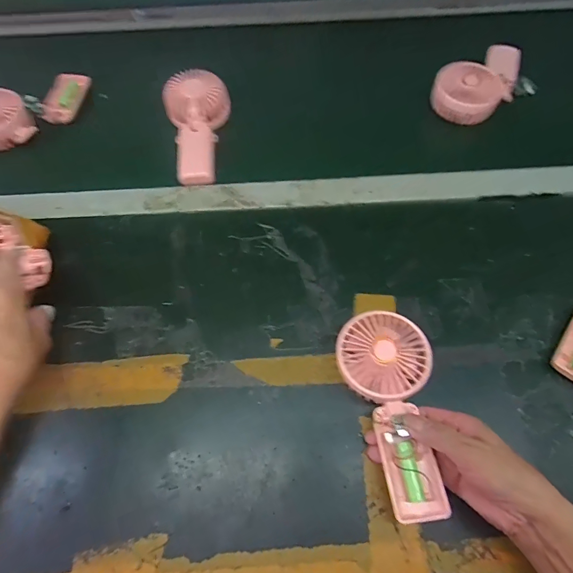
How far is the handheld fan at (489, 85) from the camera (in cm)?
54.8
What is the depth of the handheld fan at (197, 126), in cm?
52.3
